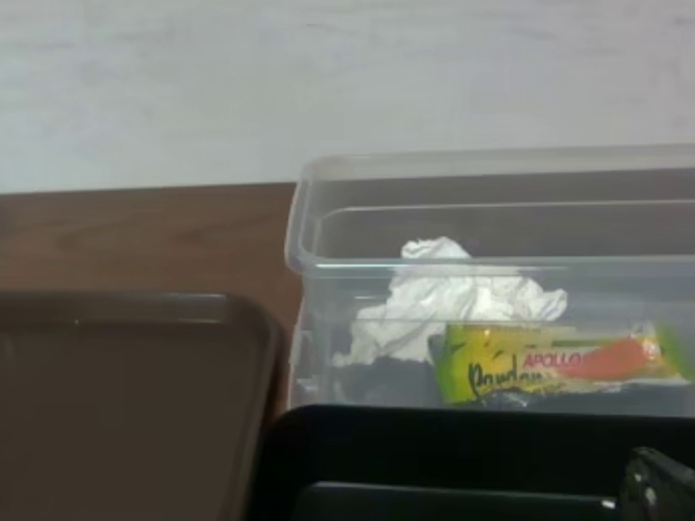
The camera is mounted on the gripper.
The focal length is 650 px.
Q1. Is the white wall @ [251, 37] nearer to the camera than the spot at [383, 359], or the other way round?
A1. the spot at [383, 359]

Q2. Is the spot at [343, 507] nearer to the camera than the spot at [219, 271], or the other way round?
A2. the spot at [343, 507]

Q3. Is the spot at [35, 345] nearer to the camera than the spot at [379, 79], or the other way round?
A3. the spot at [35, 345]

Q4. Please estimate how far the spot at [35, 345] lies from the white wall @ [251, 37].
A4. approx. 31.6 centimetres

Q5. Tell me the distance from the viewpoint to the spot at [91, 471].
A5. approx. 31.0 centimetres

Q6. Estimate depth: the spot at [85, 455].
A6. approx. 31.9 centimetres

